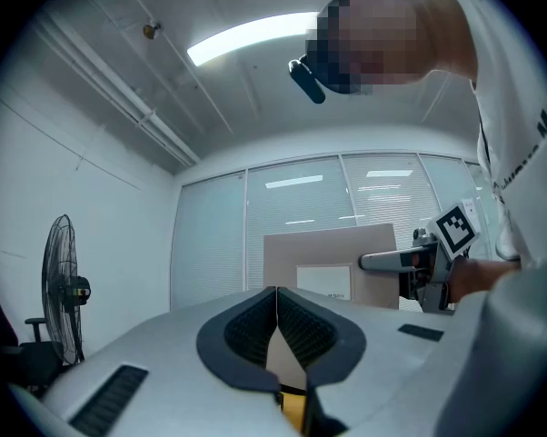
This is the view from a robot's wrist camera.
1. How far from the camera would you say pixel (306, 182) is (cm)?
around 143.7 centimetres
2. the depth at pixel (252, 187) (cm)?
around 157.9 centimetres
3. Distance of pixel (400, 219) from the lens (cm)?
around 108.7 centimetres
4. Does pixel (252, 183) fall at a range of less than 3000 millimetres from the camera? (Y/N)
Y
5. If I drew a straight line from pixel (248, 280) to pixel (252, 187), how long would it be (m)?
around 1.020 metres
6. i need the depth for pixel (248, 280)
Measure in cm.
around 126.6 centimetres
